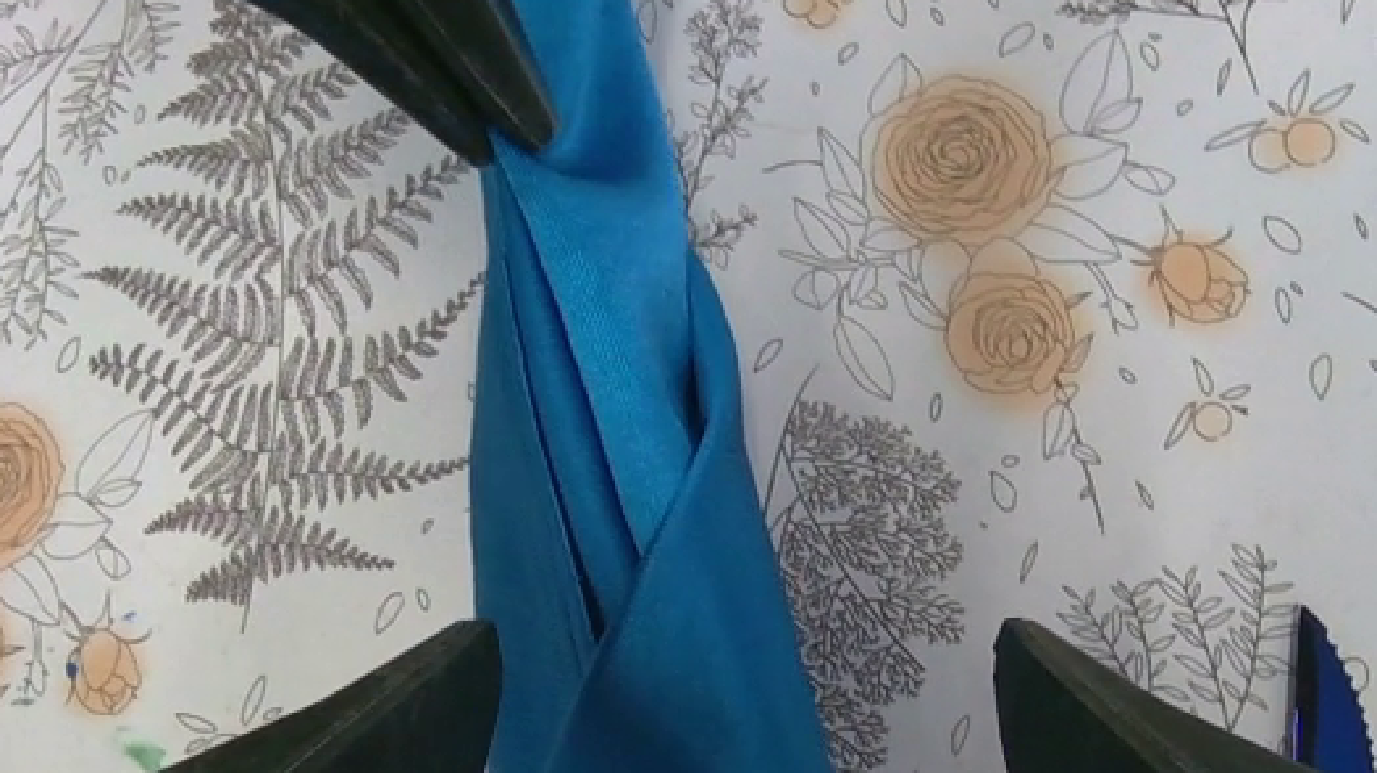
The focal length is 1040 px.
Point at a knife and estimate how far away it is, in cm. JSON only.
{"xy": [1325, 713], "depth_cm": 19.3}
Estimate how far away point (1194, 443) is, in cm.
20.6
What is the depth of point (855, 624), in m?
0.209
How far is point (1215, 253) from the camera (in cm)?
21.2
